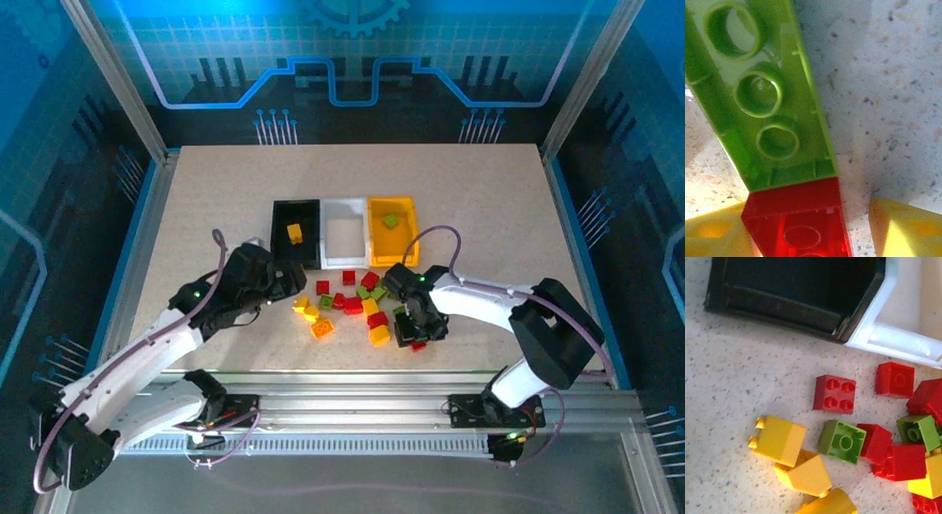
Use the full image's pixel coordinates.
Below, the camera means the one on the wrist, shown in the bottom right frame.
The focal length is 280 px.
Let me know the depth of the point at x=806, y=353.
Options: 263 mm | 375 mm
263 mm
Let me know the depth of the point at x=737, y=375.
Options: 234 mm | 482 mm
234 mm
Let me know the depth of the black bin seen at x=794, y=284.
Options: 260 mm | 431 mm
260 mm
